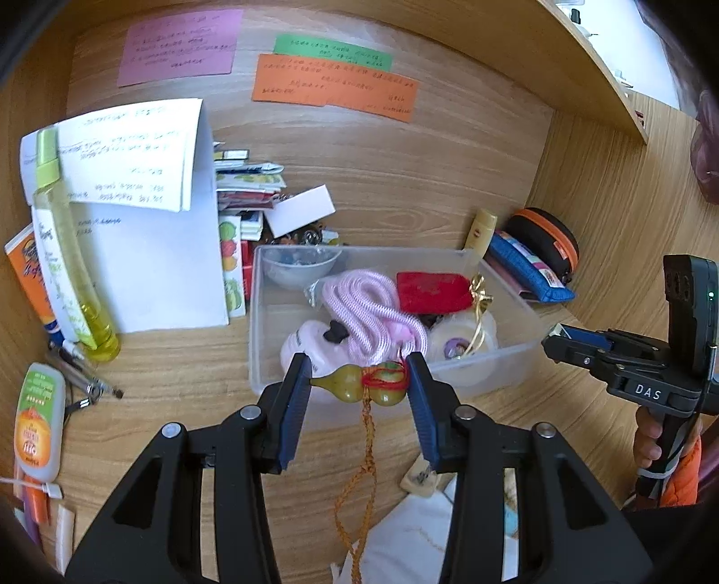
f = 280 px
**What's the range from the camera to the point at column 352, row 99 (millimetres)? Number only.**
283

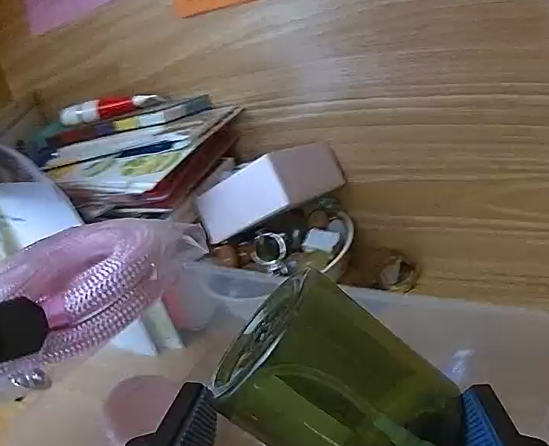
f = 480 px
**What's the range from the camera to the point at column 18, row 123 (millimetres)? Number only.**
423

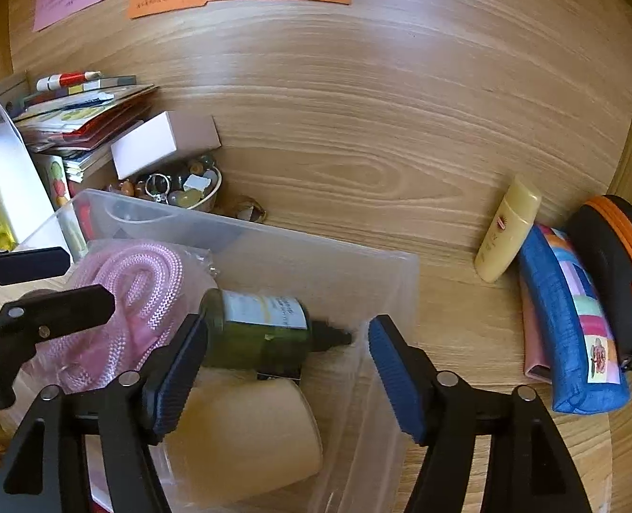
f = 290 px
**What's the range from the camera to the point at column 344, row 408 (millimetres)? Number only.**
161

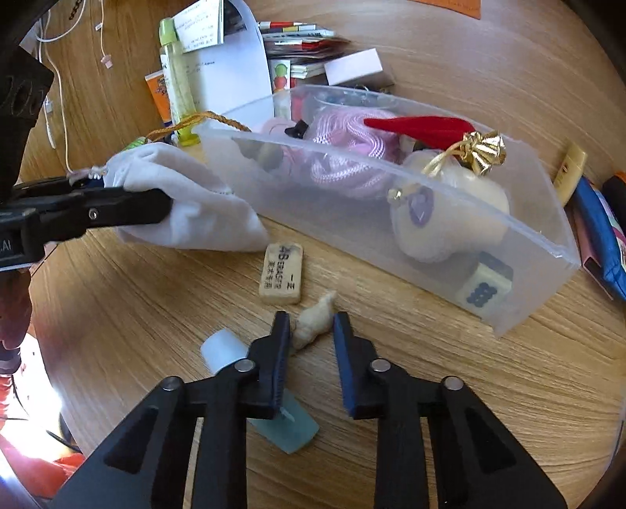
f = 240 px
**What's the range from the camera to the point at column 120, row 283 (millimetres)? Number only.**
153

